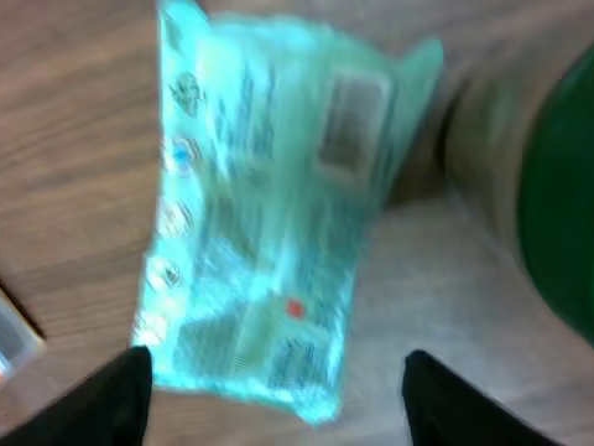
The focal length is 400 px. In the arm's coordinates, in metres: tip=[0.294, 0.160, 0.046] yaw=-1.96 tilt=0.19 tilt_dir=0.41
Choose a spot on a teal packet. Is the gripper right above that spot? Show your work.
Teal packet: pixel (259, 212)
Spot straight below the gripper: (299, 287)
Offset right in the picture: about -0.013 m
Offset up in the picture: about 0.025 m
Picture right, in the arm's axes = (cos(yaw), sin(yaw)) = (cos(-1.96), sin(-1.96)) = (-0.379, -0.925)
Picture up, in the arm's axes = (-sin(yaw), cos(yaw)) = (0.925, -0.379)
Move = offset right * picture right + offset up * picture up = -0.013 * (-0.379, -0.925) + 0.025 * (0.925, -0.379) = (0.028, 0.003) m
Goal = tip + move = (0.294, 0.160) + (0.028, 0.003) = (0.322, 0.163) m
Distance to move = sqrt(0.028^2 + 0.003^2) = 0.028 m
Lined up (within 0.02 m)? 0.028 >= 0.02, so no
